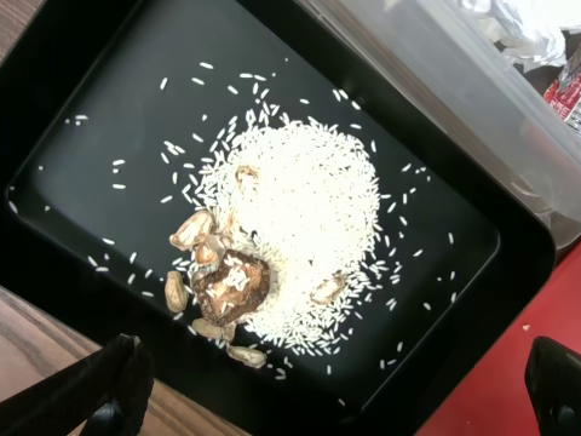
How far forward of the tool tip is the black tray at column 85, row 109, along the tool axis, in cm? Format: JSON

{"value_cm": 13.9}

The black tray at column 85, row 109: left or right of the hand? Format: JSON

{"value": "left"}

